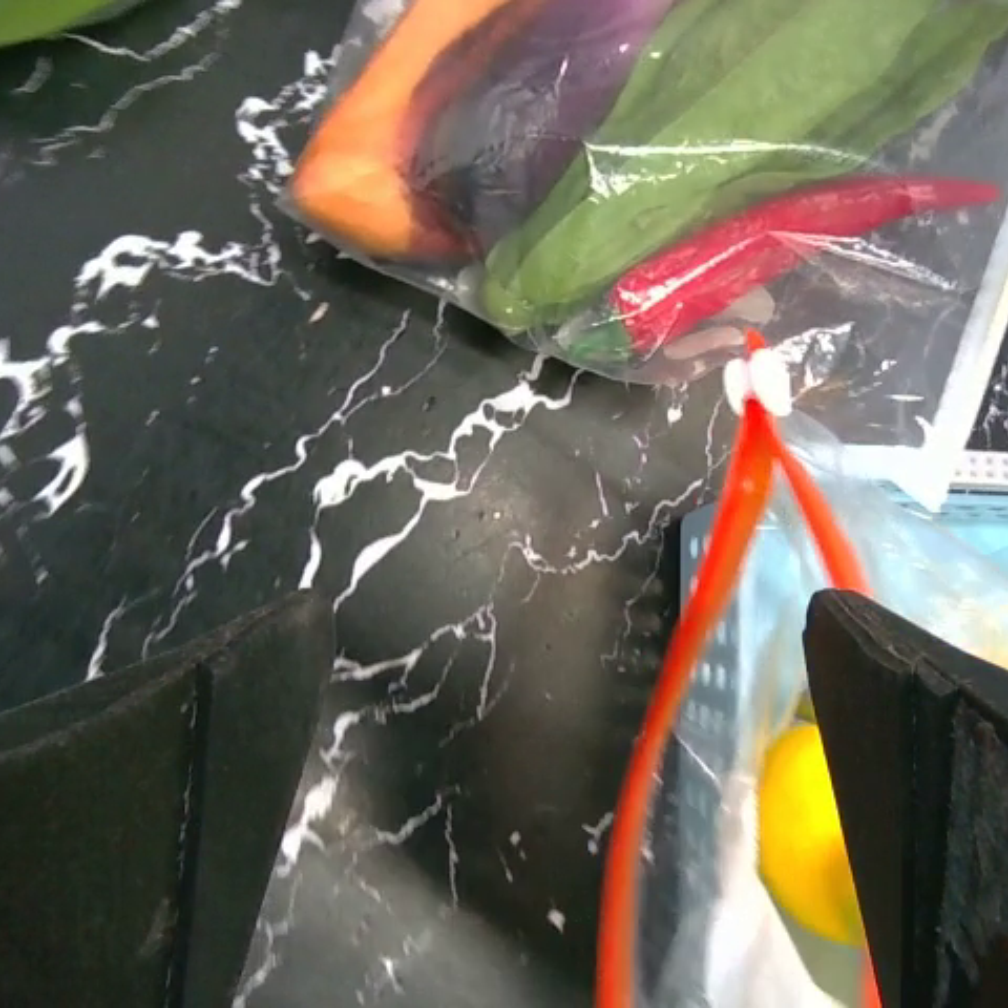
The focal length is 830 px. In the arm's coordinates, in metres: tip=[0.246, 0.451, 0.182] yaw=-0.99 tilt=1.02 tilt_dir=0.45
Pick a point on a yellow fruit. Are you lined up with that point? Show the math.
Yellow fruit: pixel (803, 849)
Spot straight below the gripper: (495, 610)
Error right in the image ≈ 0.093 m
Error up in the image ≈ -0.077 m
Image right, in the arm's axes = (cos(yaw), sin(yaw)) = (cos(-0.99), sin(-0.99)) = (0.549, -0.836)
Image up, in the arm's axes = (-sin(yaw), cos(yaw)) = (0.836, 0.549)
Move = error right × image right + error up × image up = 0.093 × (0.549, -0.836) + (-0.077) × (0.836, 0.549) = (-0.013, -0.120) m
New position = tip + move = (0.246, 0.451) + (-0.013, -0.120) = (0.233, 0.331) m
Distance to move = √((-0.013)² + (-0.120)²) = 0.121 m
Lined up (within 0.02 m)? 0.121 ≥ 0.02, so no
